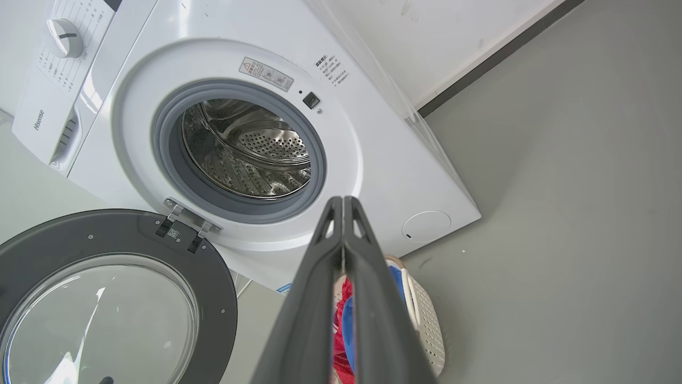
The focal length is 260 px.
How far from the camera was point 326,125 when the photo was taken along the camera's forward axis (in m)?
0.47

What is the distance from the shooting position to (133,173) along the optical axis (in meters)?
0.54

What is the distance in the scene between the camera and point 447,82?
3.183ft

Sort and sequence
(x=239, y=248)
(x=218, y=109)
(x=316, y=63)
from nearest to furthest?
(x=316, y=63)
(x=239, y=248)
(x=218, y=109)

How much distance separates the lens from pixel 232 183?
0.81 metres

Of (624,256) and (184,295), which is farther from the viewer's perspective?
(184,295)

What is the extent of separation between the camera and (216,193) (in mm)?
632

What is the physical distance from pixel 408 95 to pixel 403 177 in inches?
23.84

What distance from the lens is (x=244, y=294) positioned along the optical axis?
50.55 inches

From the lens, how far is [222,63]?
0.41 m

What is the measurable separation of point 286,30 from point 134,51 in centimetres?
23.4

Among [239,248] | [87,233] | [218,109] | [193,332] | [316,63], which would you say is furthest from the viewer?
[218,109]

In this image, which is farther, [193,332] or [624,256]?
[193,332]

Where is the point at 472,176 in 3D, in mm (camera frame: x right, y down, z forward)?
(375, -36, 733)

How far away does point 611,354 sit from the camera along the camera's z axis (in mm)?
355

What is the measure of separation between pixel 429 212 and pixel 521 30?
76.4 centimetres

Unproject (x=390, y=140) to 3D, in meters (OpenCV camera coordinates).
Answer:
(0.093, -0.087, 0.472)

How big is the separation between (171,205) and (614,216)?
0.89 m

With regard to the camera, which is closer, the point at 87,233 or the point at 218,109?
the point at 87,233

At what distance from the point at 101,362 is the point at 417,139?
69.4cm

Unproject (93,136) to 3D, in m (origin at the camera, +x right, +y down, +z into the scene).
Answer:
(-0.456, -0.098, 0.476)

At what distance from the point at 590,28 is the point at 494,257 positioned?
2.484 ft

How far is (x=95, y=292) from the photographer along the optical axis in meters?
0.46
